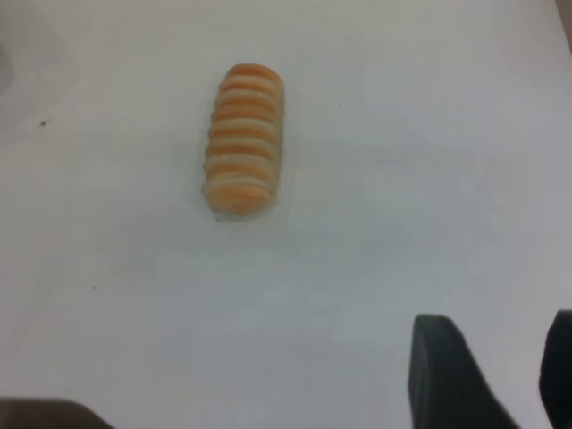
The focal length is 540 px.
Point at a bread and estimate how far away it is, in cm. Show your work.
Pixel: (243, 152)
Edges: (209, 136), (281, 144)
Size in pixels = √((281 - 209)² + (144 - 136)²) = 72 px
Real size ≈ 6.1 cm
Distance from the camera = focal length × real size / size in pixels = 540 × 6.1 / 72 = 45.8 cm
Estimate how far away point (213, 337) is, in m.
0.419
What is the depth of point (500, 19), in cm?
57.1
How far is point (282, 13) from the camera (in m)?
0.568
